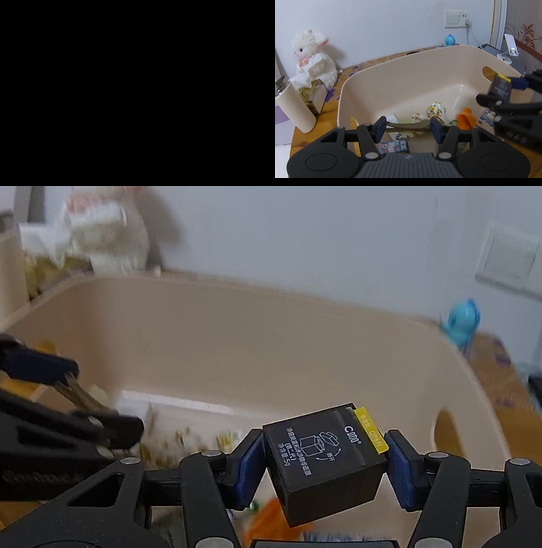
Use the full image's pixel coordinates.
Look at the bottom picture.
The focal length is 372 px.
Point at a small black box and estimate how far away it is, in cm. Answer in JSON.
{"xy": [325, 463], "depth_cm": 11.9}
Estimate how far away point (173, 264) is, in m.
0.584
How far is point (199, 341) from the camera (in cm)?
29.3
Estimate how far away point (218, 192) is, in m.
0.514
